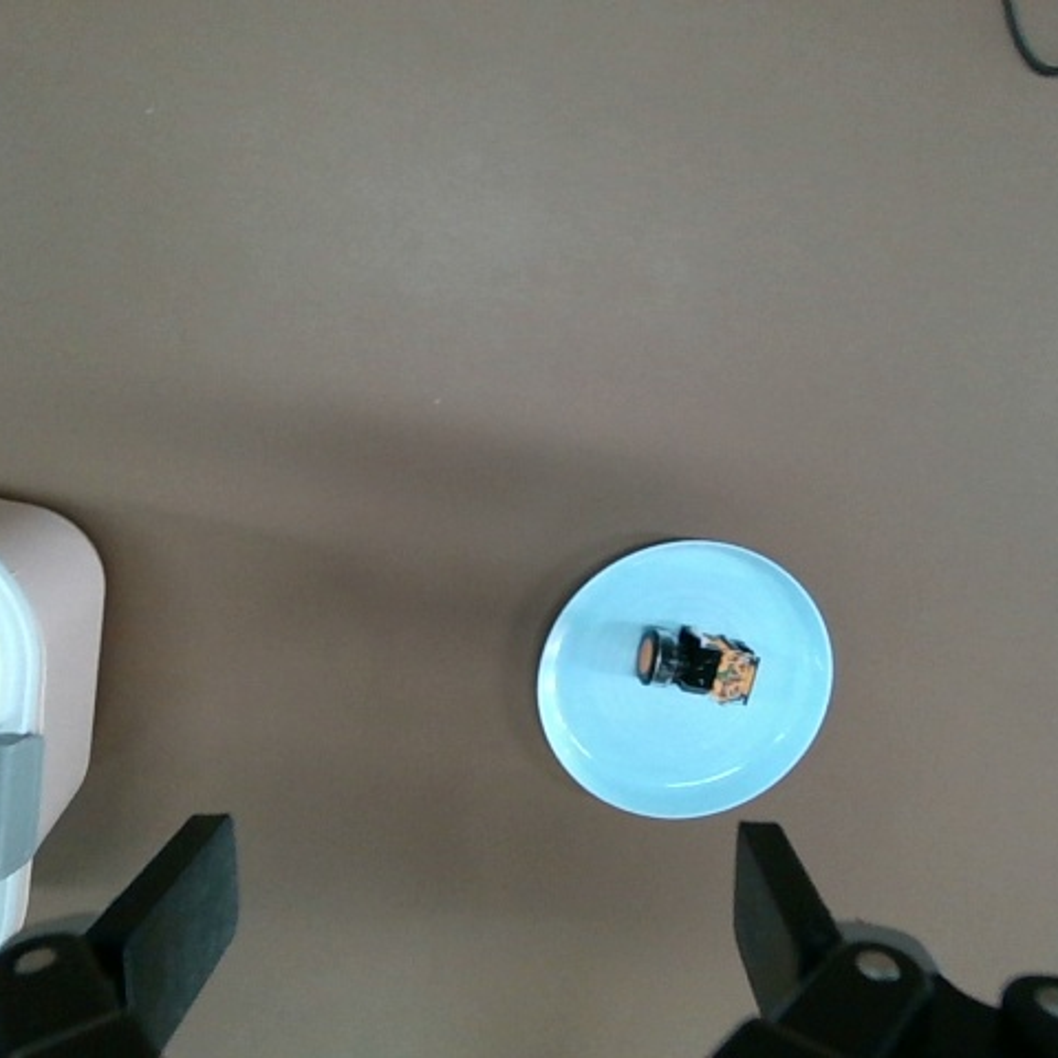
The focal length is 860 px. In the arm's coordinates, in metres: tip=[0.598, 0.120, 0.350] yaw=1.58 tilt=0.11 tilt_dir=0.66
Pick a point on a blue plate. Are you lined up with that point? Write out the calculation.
Blue plate: at (660, 750)
Going straight down, the gripper lands at: (484, 511)
Error right in the picture ≈ 0.109 m
Error up in the picture ≈ -0.160 m
Picture right, in the arm's axes = (cos(yaw), sin(yaw)) = (cos(1.58), sin(1.58)) = (-0.009, 1.000)
Picture up, in the arm's axes = (-sin(yaw), cos(yaw)) = (-1.000, -0.009)
Move = error right * picture right + error up * picture up = 0.109 * (-0.009, 1.000) + (-0.160) * (-1.000, -0.009) = (0.159, 0.110) m
New position = tip + move = (0.598, 0.120) + (0.159, 0.110) = (0.757, 0.230) m
Length of the move = sqrt(0.159^2 + 0.110^2) = 0.193 m
Lined up (within 0.02 m)? 0.193 >= 0.02, so no
